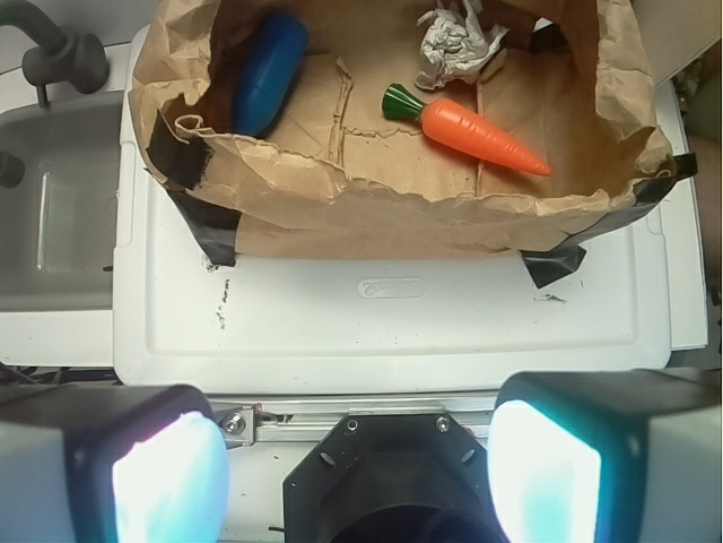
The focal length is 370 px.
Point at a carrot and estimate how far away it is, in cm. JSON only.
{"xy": [453, 125], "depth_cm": 25.3}
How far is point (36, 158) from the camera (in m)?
0.320
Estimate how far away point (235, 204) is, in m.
0.168
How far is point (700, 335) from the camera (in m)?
0.257
